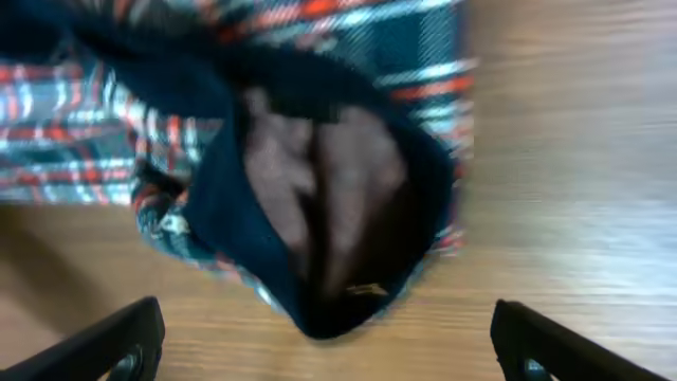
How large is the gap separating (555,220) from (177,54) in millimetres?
196

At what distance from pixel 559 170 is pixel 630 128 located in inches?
1.19

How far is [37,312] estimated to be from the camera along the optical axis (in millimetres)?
295

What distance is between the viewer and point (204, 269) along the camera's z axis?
8.97 inches

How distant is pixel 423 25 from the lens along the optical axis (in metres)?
0.138

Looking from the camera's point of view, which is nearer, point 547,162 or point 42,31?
point 547,162

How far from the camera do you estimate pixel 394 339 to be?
215 millimetres

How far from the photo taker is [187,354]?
10.65 inches

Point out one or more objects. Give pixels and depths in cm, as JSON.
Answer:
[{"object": "cloth", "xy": [316, 201], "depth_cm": 17.4}]

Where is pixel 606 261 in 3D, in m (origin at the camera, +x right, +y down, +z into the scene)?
(0.132, 0.035, 0.165)

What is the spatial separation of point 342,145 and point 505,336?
104 millimetres

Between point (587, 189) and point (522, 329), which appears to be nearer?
point (522, 329)

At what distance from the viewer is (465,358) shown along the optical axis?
208 millimetres

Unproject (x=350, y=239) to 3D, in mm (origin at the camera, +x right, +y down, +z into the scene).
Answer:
(8, 26, 179)

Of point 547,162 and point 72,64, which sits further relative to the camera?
point 72,64

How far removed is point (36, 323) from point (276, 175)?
0.299 meters

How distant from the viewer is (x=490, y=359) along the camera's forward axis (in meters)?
0.204

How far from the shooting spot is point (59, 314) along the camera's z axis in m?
0.289
